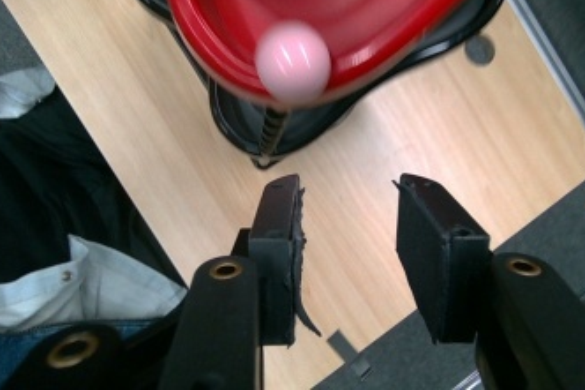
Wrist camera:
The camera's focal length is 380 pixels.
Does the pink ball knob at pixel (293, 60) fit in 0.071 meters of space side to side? Yes.
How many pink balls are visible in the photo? One ball
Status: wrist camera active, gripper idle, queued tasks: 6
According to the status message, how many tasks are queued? There are 6 tasks queued.
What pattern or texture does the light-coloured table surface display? Wood grain
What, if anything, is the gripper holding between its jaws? The gripper is not holding anything between its jaws.
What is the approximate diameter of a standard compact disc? A standard compact disc is approximately 12 centimetres in diameter.
